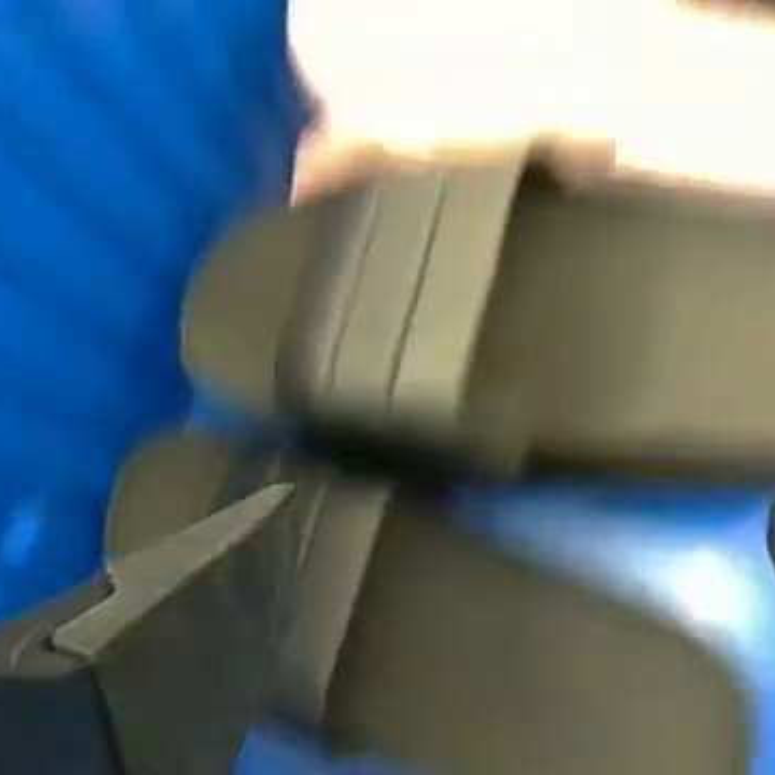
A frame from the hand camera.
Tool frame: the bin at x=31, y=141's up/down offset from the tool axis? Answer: 0.056 m up
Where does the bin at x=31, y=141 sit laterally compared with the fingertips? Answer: 0.137 m left
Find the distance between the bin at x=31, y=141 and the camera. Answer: Approx. 0.196 m
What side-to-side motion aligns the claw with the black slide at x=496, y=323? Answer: 0.004 m left
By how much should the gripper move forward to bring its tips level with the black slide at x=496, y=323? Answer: Approx. 0.134 m
